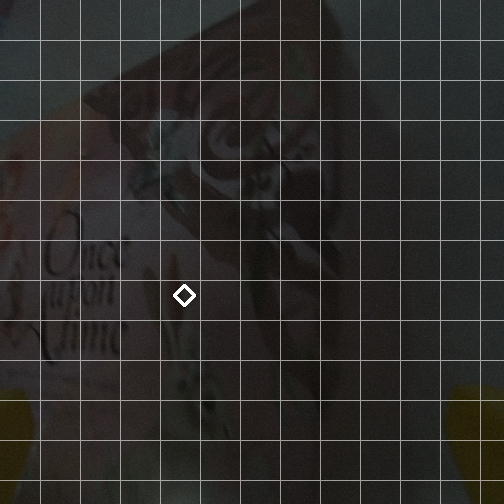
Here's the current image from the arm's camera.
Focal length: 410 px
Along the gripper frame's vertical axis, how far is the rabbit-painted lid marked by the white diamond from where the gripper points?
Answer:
up by 1 cm
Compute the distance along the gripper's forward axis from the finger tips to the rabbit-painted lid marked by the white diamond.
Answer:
~3 cm
